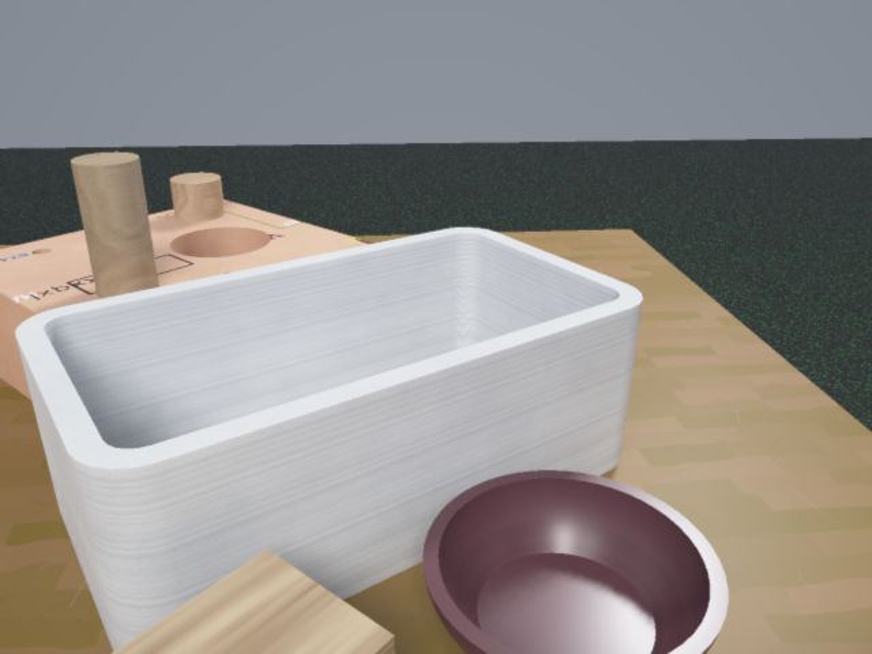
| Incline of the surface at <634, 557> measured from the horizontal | 50° |
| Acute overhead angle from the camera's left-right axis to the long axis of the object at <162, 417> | 35° |
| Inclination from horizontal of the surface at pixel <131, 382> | 90° |
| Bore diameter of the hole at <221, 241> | 2 in |
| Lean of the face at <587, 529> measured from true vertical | 37° |
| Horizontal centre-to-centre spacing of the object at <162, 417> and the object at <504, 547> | 4 in |
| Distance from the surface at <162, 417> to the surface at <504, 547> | 6 in |
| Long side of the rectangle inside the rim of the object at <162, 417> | 7 in |
